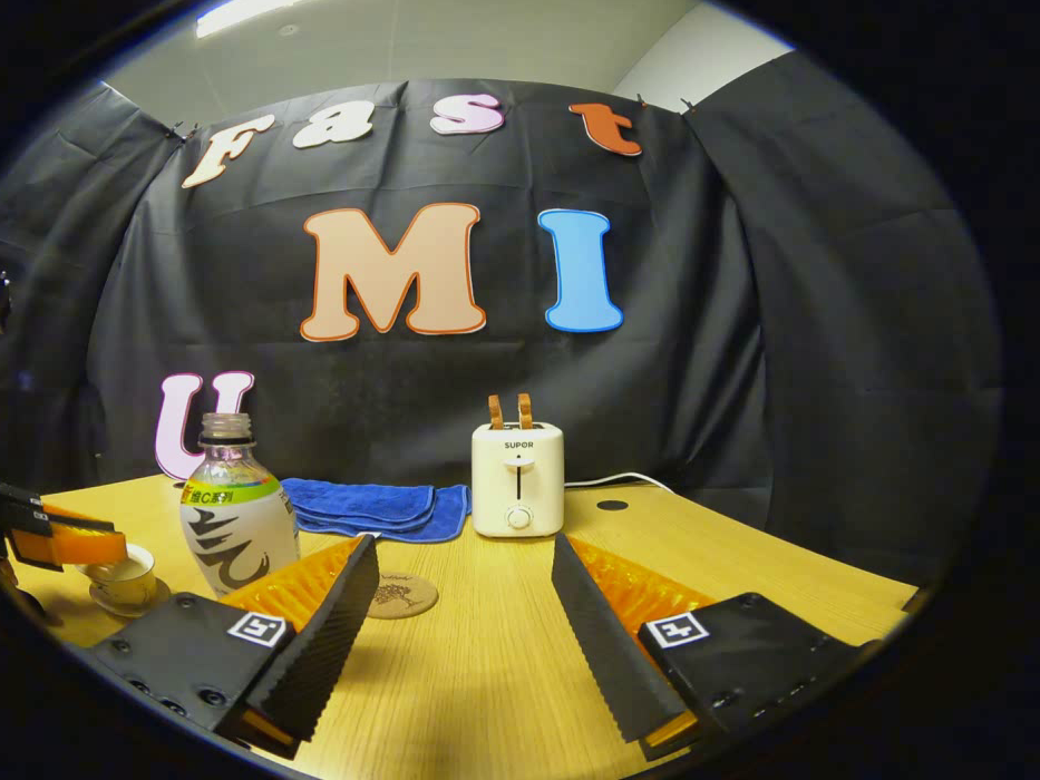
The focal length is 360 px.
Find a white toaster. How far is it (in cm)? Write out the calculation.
Location: (518, 455)
Endpoints: (472, 479), (563, 479)
Apparent span = 563 − 472 = 91 px
Physical span ≈ 12.6 cm
Depth = focal length × physical span / apparent span = 360 × 12.6 / 91 = 49.8 cm
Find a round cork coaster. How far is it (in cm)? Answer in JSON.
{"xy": [405, 597], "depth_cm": 30.1}
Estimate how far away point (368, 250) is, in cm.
65.8
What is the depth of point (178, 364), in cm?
70.0
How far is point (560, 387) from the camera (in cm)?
73.0
